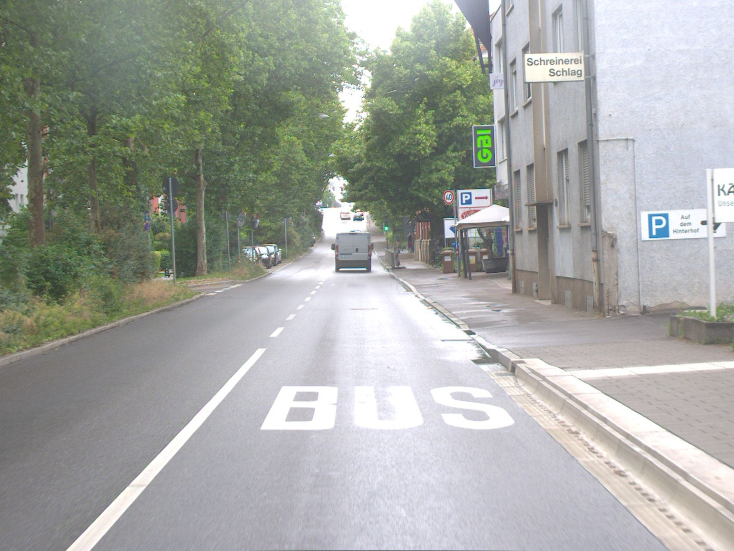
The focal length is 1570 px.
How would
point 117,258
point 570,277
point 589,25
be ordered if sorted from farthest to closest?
point 117,258 → point 570,277 → point 589,25

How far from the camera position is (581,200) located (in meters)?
32.8

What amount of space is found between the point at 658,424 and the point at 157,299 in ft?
88.5

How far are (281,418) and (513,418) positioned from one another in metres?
2.05

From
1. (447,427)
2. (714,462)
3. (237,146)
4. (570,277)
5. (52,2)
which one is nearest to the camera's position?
(714,462)

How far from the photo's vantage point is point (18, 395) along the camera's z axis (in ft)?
53.4

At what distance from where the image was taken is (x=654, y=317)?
26.3 meters

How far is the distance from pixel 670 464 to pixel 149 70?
30819mm

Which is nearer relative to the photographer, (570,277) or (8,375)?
(8,375)

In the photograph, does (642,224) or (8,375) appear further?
(642,224)

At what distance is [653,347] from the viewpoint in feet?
64.9

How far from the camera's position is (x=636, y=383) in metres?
14.8

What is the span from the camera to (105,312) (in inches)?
1143

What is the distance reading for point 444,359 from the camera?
20569mm

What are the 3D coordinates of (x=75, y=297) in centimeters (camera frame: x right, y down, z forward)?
(-564, 43, 3048)

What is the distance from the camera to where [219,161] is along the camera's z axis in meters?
74.5

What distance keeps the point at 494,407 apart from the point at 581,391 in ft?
2.76

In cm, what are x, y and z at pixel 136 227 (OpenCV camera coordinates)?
(-564, -116, 3862)

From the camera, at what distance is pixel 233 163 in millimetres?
75194

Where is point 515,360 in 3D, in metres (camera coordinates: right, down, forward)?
(1.90, 1.08, 20.08)

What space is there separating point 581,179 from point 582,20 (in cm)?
349

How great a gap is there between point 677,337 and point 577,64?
7.60 m
